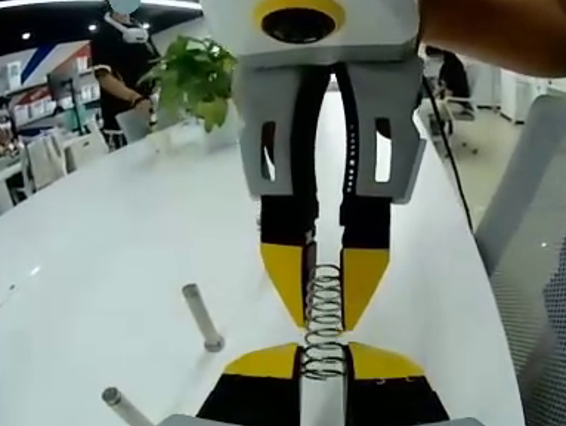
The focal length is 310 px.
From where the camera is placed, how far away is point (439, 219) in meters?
0.328

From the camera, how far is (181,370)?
203 millimetres

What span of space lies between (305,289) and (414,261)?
0.171 m

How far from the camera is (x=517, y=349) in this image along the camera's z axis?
17.3cm

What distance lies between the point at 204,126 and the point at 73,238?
442mm

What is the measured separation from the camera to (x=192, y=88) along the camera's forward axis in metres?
0.719

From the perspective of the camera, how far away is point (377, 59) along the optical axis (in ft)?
0.376

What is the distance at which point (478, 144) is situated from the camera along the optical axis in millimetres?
2809

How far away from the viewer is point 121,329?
0.817ft

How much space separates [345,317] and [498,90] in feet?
16.805

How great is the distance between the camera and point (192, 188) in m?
0.557

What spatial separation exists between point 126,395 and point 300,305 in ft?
0.529

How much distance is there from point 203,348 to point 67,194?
75.8 centimetres

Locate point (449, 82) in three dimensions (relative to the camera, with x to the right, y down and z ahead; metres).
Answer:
(1.590, -1.278, 2.524)

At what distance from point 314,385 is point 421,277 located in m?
0.136

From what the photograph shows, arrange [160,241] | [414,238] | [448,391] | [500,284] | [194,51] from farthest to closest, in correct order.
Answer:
[194,51] → [160,241] → [414,238] → [500,284] → [448,391]

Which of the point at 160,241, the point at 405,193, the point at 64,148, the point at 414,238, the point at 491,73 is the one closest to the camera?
the point at 405,193

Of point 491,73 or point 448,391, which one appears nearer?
point 448,391

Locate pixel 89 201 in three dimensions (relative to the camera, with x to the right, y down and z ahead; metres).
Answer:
(-0.445, -0.019, 0.614)

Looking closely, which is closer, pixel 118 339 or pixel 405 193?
pixel 405 193

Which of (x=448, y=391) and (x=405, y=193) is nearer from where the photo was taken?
(x=405, y=193)

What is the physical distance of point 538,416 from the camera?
12.2 cm

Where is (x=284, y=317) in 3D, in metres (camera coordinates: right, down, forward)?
(0.000, 0.083, 0.241)
